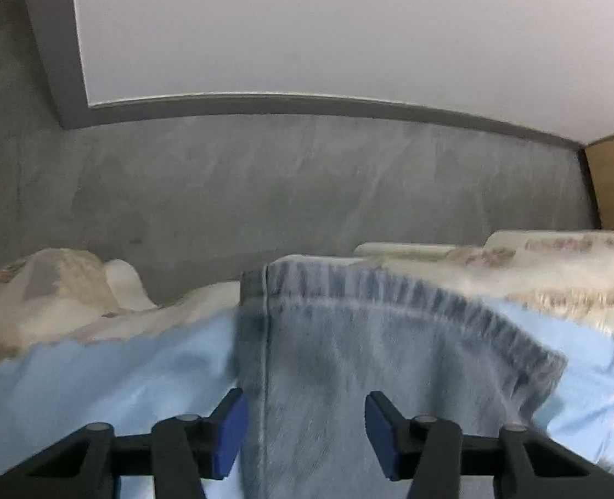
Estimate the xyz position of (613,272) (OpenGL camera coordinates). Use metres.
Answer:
(0.335, -0.013, -0.356)

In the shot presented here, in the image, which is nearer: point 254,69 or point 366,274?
point 366,274

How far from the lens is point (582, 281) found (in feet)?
1.036

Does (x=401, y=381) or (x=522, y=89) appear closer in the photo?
(x=401, y=381)

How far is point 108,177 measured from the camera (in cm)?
67.4

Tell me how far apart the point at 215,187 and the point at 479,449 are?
2.359 feet

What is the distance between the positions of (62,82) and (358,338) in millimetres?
596

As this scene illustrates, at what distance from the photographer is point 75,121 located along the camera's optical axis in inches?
24.81

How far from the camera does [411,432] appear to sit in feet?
0.315

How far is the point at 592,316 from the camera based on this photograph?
0.954ft

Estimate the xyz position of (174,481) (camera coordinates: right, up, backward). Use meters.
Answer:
(-0.025, -0.043, -0.065)

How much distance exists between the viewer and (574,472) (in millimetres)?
64

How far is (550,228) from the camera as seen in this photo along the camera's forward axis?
1127 millimetres

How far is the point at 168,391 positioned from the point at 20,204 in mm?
649

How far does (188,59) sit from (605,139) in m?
1.377

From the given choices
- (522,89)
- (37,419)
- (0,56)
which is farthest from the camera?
(522,89)

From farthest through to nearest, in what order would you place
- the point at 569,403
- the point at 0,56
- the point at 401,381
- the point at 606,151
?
the point at 606,151 → the point at 0,56 → the point at 569,403 → the point at 401,381

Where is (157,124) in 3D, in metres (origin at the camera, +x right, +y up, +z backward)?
(-0.281, 0.244, -0.720)

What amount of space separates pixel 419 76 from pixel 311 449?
76.8 cm

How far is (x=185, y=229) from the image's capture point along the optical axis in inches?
28.25

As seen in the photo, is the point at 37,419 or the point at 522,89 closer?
the point at 37,419

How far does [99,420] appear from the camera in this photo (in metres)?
0.142

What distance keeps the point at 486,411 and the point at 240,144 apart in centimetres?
69.5
